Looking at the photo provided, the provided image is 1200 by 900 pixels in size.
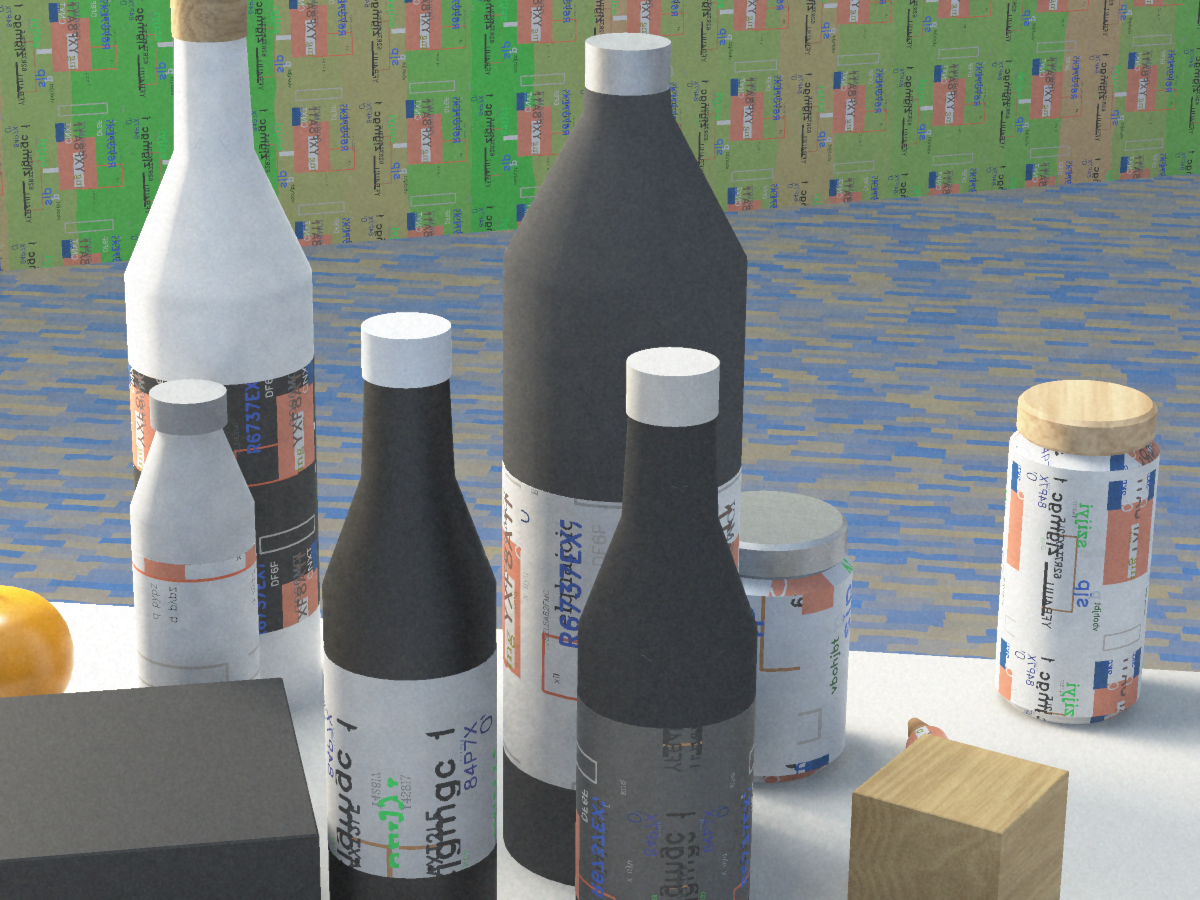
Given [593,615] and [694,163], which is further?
[694,163]

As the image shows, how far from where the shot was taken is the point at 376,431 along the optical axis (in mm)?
956

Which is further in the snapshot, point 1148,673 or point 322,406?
point 322,406

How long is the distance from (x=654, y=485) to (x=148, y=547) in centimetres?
28.0

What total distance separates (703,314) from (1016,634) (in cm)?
27.5

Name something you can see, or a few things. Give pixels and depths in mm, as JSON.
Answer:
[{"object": "jar", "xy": [1077, 551], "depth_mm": 1176}]

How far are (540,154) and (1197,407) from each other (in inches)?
46.06

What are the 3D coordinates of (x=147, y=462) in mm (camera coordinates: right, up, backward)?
(-178, -5, -1124)

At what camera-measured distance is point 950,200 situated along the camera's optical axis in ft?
14.80

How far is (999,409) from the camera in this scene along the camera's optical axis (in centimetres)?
356.4

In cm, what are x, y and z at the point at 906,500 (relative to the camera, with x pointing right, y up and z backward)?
(34.9, -5.7, -326.2)

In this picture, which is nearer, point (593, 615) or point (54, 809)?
point (593, 615)

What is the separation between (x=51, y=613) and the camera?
1185 mm

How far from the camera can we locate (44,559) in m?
3.07

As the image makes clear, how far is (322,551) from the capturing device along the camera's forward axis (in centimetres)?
309.7

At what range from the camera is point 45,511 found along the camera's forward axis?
125.97 inches

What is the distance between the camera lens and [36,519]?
317.6 cm

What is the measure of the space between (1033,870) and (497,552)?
2092 millimetres
